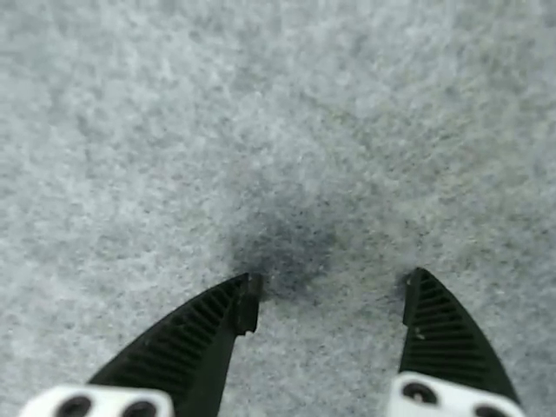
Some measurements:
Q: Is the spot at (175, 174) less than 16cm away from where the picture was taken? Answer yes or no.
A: yes
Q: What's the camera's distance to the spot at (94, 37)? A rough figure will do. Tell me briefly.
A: About 9cm.
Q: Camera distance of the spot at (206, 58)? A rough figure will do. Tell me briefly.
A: About 9cm from the camera.
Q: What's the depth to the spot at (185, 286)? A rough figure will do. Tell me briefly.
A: Around 12cm.
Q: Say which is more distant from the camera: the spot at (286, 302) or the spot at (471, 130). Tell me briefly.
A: Probably the spot at (286, 302).
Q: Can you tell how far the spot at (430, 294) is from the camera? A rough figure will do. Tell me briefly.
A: Estimated at 10cm.
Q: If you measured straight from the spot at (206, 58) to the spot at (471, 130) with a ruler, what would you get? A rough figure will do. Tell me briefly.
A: Somewhere around 7cm.
